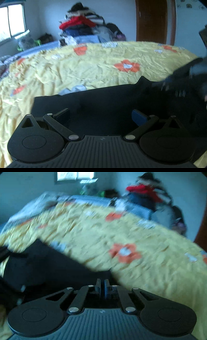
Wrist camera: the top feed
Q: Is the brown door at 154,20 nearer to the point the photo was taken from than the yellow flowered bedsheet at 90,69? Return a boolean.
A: false
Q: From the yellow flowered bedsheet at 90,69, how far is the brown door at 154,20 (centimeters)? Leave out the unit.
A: 245.3
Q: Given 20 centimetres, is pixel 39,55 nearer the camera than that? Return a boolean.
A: false
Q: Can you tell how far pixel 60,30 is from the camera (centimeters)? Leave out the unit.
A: 203.7
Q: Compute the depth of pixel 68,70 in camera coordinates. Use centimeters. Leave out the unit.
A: 33.0
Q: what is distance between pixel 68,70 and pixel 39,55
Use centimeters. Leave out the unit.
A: 39.4
